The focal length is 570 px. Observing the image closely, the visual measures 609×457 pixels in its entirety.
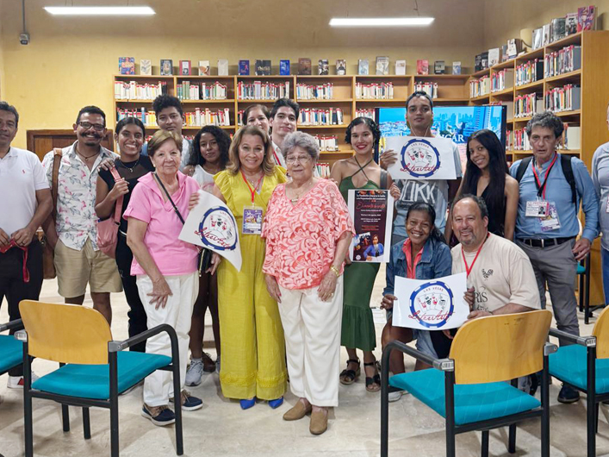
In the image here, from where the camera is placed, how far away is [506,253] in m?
2.84

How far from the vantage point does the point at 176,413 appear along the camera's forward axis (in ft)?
8.68

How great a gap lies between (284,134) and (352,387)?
1.69m

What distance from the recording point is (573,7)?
692cm

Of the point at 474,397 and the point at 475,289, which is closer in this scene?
the point at 474,397

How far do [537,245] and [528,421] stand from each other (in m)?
0.99

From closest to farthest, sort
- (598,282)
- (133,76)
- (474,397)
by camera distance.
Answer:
(474,397) → (598,282) → (133,76)

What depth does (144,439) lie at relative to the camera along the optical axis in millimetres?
2851

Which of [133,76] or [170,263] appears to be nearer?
[170,263]

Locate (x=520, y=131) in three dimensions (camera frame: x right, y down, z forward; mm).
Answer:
(2986, -1339, 7844)

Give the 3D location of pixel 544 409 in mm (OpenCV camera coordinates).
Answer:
(928, 696, 2192)

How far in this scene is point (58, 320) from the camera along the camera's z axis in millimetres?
2254

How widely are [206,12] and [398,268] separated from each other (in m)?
7.67

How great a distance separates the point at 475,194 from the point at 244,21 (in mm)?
7335

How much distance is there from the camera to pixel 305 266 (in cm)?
285

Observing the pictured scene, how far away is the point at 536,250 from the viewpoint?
333 centimetres

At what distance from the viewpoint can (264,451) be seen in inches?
108

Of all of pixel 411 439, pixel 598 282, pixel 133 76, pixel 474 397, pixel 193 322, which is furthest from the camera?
pixel 133 76

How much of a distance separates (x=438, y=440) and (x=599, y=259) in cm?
336

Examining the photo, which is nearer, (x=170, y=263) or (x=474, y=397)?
(x=474, y=397)

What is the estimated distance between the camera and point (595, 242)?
17.2 feet

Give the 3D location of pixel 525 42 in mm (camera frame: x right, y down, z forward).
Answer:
(3026, -2547, 7793)

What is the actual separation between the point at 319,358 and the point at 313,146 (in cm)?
109
